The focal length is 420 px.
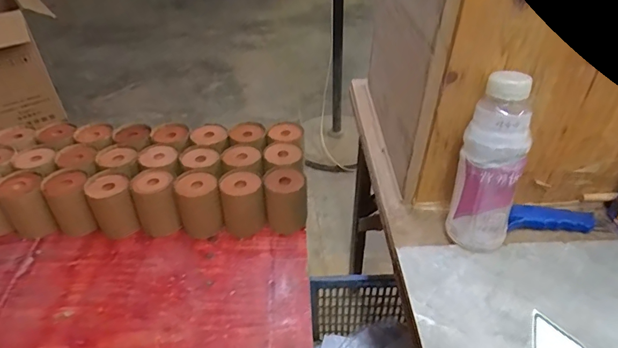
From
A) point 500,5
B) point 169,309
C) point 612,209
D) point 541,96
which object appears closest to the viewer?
point 500,5

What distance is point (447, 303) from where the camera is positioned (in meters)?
0.44

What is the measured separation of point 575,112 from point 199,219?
654 millimetres

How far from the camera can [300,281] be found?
30.29 inches

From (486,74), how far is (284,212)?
1.626ft

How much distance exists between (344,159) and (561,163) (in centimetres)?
121.4

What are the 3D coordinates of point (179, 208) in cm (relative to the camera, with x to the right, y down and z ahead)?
(-25.4, 6.8, 82.6)

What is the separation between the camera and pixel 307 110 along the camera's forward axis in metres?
2.14

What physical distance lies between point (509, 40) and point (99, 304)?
2.401 ft

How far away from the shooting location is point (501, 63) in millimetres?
428

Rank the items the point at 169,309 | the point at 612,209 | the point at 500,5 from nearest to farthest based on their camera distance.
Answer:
the point at 500,5 → the point at 612,209 → the point at 169,309

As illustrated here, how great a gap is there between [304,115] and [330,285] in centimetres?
127.9

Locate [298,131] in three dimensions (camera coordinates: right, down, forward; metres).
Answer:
(-0.025, -0.097, 0.968)

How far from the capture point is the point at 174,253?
0.82 metres

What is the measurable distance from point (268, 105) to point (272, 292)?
1.47 meters

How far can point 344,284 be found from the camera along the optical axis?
989 mm

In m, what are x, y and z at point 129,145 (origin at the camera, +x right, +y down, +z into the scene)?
(-0.395, -0.063, 0.926)

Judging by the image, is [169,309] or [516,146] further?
[169,309]

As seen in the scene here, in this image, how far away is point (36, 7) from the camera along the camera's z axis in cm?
175.2

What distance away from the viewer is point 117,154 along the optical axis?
2.962ft

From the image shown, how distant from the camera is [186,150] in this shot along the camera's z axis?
35.62 inches

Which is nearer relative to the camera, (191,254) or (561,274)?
(561,274)
